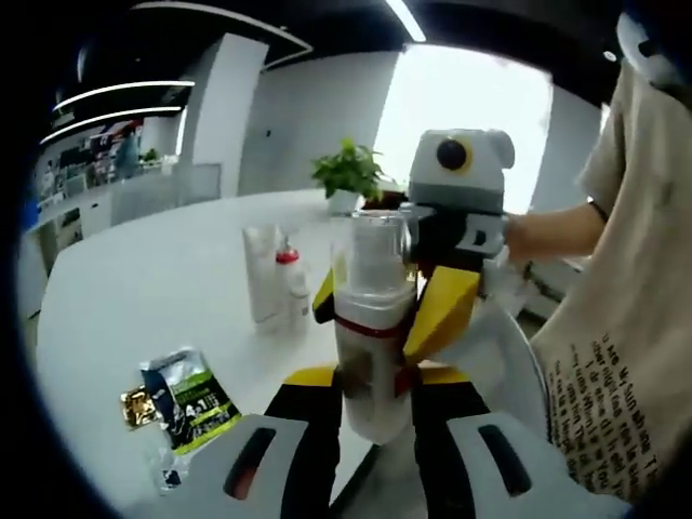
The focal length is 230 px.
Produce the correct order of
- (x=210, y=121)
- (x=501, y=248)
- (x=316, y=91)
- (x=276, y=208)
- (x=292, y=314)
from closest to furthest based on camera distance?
(x=501, y=248) < (x=292, y=314) < (x=276, y=208) < (x=210, y=121) < (x=316, y=91)

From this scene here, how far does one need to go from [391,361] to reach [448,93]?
2.570m

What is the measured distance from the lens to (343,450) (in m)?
0.202

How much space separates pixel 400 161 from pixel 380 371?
2.437 meters

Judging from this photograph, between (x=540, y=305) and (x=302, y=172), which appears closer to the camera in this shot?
(x=540, y=305)

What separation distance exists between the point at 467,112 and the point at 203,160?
2.847 metres

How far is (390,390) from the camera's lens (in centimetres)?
8.8

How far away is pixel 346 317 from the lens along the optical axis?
8.2cm

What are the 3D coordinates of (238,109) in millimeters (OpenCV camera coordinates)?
(-1519, -1824, 1888)

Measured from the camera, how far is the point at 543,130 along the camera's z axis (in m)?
1.415

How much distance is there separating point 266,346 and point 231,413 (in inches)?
5.13

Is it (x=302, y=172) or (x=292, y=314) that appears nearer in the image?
(x=292, y=314)

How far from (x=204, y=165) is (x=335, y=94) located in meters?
1.733

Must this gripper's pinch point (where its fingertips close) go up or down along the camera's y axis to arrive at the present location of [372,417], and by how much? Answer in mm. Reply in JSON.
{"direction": "down", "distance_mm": 22}

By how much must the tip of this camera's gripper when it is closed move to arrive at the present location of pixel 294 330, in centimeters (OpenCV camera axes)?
(-11.6, 5.3, 22.2)

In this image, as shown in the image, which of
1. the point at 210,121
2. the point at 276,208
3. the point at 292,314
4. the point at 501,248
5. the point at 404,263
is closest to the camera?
the point at 404,263

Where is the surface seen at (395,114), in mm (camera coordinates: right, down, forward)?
(285, -1615, 2044)

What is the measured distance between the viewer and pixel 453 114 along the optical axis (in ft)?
5.924

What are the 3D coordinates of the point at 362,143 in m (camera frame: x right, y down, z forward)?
(-0.062, -1.360, 2.288)

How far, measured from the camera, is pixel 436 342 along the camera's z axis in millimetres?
77

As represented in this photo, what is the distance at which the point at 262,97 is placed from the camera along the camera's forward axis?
96.51 inches

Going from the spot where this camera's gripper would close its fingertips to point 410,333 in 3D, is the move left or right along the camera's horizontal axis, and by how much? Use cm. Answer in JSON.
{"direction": "right", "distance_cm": 1.7}

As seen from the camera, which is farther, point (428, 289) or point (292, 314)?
point (292, 314)

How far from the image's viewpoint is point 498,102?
154.0 centimetres

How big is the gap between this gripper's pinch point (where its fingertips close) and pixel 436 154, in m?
0.143

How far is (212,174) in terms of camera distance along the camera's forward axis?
4.893 feet

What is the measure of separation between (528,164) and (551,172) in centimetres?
25.4
